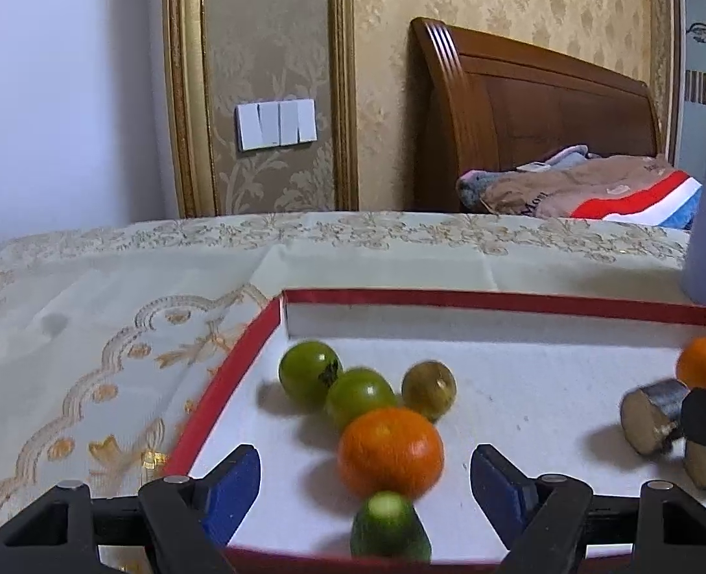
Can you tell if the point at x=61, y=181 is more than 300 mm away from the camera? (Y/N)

Y

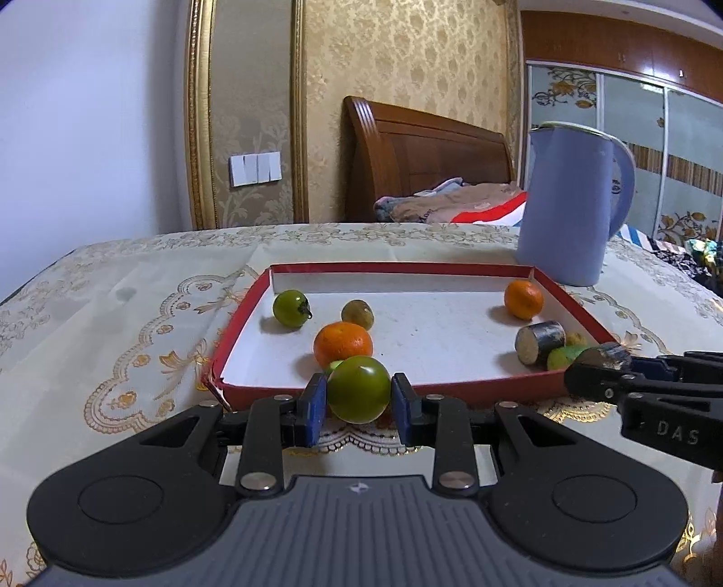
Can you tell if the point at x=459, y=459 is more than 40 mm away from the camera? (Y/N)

Y

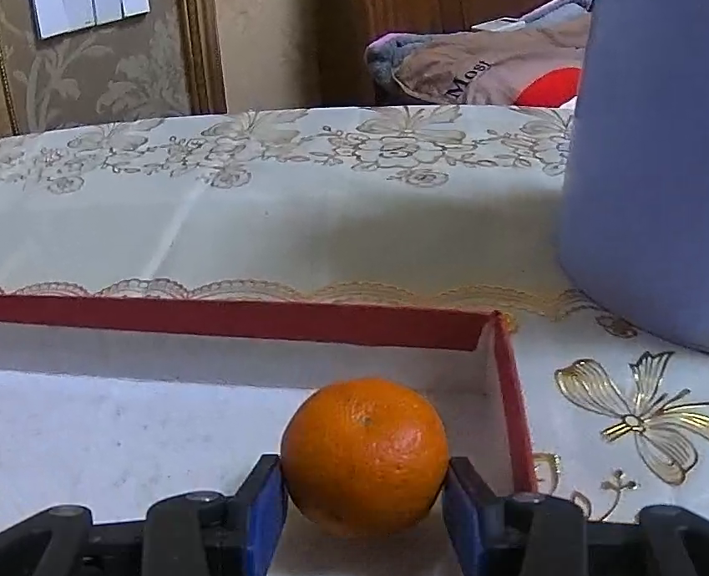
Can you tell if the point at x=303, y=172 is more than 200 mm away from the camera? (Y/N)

Y

